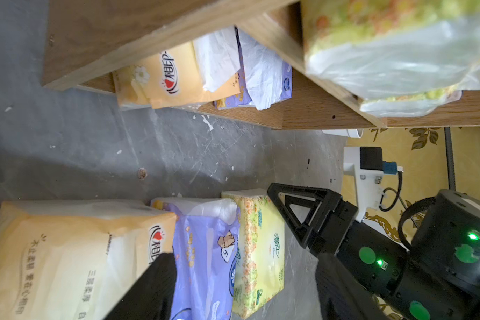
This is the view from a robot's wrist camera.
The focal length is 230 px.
- end effector to the lavender plastic-wrapped tissue pack at (x=206, y=225) axial: 9.5 cm
- fingertip-to-lavender plastic-wrapped tissue pack at (x=206, y=225) lateral offset: 3.3 cm to the left
